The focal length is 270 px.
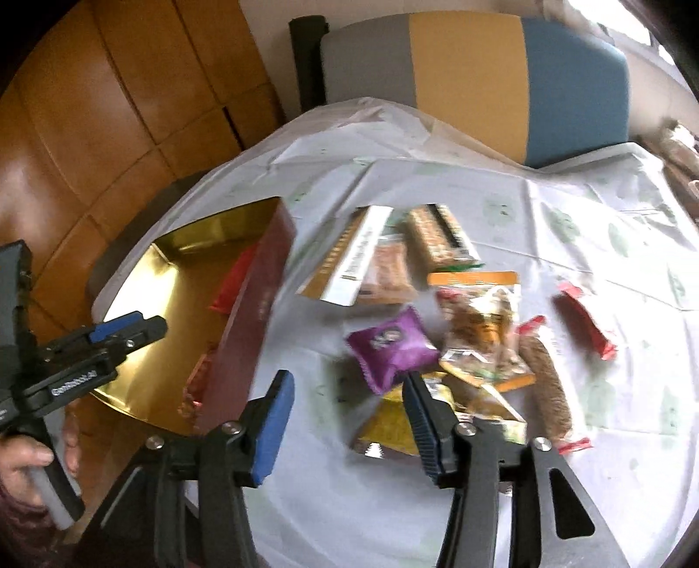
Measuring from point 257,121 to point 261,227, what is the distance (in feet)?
3.995

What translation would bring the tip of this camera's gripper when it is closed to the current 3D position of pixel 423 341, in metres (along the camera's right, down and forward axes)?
(0.054, -0.010, 0.057)

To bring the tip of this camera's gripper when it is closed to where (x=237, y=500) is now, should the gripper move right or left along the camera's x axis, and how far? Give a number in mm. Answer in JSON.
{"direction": "left", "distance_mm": 28}

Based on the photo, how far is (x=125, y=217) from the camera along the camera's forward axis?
28.42 inches

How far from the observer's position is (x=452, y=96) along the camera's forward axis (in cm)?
61.1

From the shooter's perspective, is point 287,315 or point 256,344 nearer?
point 256,344

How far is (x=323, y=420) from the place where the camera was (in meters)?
0.189

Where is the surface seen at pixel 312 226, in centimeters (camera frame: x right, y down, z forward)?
(-4.5, -10.0, 33.4)

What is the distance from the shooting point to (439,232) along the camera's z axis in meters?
0.254

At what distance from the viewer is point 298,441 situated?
0.182 metres

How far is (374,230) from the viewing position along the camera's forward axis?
0.856 feet

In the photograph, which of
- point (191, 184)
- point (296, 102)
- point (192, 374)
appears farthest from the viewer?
point (296, 102)

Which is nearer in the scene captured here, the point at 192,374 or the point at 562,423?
the point at 562,423

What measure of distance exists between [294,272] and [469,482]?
26.4 cm

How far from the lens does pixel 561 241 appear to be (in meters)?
0.234

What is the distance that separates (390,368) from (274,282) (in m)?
0.152

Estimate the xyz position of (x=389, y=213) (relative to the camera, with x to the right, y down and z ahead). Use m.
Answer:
(0.051, -0.108, 0.303)

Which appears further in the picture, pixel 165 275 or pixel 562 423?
pixel 165 275

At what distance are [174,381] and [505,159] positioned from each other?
92.8 centimetres

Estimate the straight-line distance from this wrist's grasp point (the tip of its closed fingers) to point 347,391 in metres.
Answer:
0.076

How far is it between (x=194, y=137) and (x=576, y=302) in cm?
133.4

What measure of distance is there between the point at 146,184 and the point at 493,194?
113.8 cm

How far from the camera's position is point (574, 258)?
8.58 inches

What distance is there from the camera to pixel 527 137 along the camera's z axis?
57.1 centimetres

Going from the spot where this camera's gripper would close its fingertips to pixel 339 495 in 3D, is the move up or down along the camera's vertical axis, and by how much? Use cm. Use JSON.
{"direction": "down", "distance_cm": 9.7}

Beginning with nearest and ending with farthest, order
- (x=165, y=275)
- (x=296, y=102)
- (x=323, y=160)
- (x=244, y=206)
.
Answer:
1. (x=244, y=206)
2. (x=165, y=275)
3. (x=323, y=160)
4. (x=296, y=102)

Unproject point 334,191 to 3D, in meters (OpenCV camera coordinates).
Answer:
(-0.018, -0.167, 0.372)
